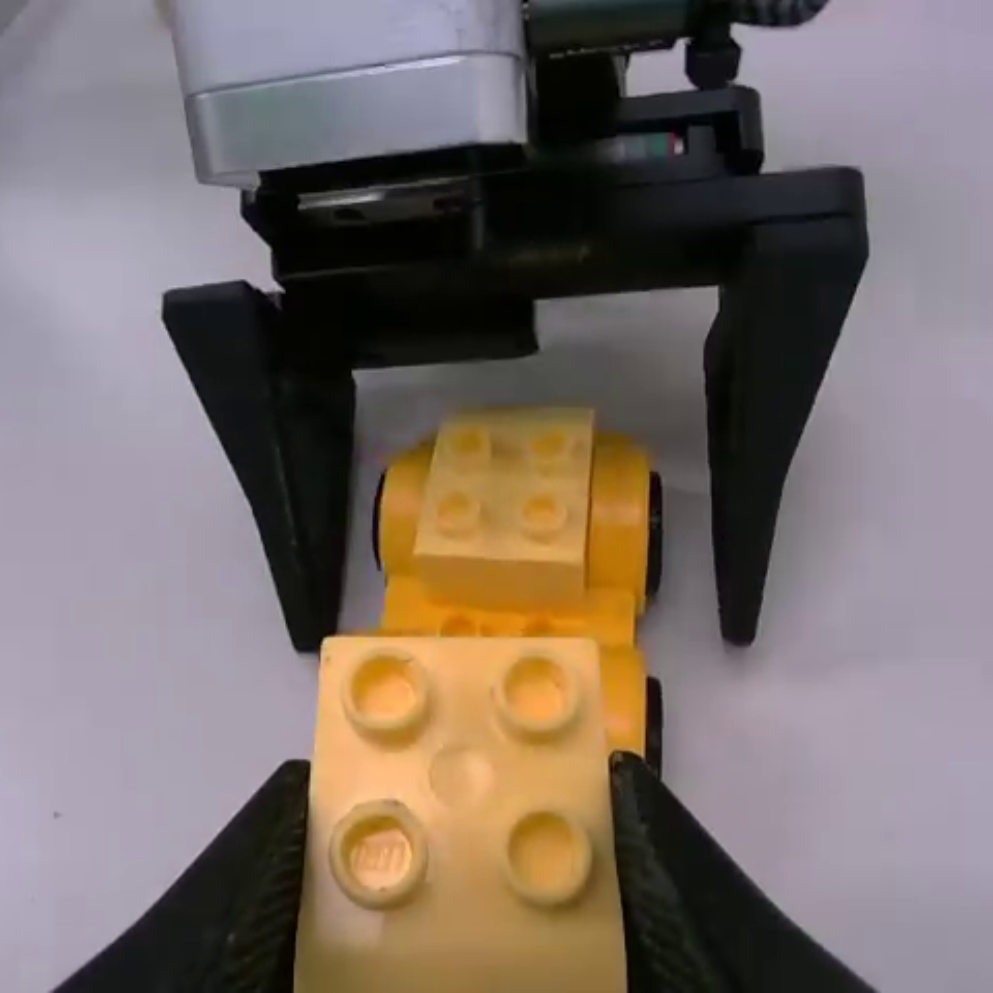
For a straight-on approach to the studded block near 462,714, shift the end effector 0.0 cm to the right and 1.3 cm up.
